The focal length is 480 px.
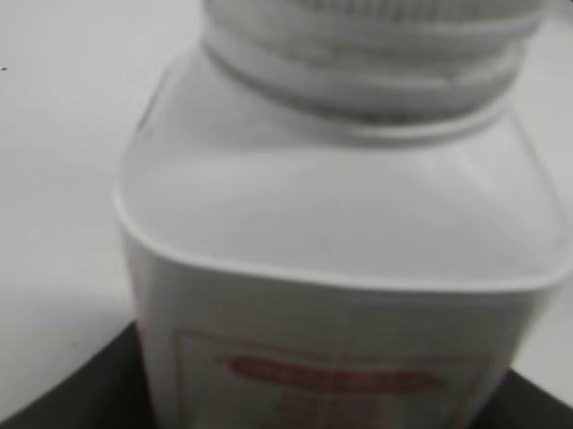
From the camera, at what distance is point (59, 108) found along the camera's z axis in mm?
219

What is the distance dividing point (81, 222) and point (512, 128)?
0.214m

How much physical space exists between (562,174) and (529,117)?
49mm

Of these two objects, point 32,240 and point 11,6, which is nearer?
point 32,240

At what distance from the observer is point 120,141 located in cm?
20.9

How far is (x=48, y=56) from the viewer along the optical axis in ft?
0.807

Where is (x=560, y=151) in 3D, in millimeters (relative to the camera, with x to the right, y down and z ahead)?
(141, -33, 249)

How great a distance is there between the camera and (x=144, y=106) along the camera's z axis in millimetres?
228

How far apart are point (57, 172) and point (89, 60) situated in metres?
0.087

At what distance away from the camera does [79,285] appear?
15.8cm

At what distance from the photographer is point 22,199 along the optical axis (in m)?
0.180

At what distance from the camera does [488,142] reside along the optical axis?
0.240 metres

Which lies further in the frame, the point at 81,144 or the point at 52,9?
the point at 52,9

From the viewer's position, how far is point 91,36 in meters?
0.265

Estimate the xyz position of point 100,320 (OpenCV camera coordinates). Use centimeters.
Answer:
(-5.8, 3.3, 15.0)

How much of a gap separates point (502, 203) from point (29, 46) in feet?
0.812

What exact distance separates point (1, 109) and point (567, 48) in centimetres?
36.3

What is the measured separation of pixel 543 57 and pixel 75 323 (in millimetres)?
332

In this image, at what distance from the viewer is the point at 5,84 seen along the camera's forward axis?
0.740ft

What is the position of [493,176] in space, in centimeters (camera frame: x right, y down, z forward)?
(9.4, -1.7, 22.0)

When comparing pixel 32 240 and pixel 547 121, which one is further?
pixel 547 121
